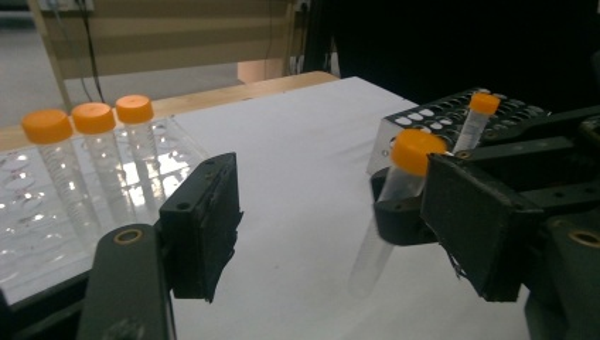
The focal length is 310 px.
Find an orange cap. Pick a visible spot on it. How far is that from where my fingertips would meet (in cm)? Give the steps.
Where the fingertips would meet: pixel (326, 175), depth ≈ 11.2 cm
Orange cap: pixel (44, 123), depth ≈ 16.4 cm
Forward = object depth - fingertip depth = 16.4 - 11.2 = 5.2 cm
Right of the fingertips ≈ -14.7 cm
Down from the fingertips ≈ -2.7 cm
Distance = √(forward² + right² + down²) = √(5.2² + (-14.7)² + (-2.7)²) = 15.8 cm
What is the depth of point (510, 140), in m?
0.155
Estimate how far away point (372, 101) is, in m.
0.559
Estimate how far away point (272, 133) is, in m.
0.424
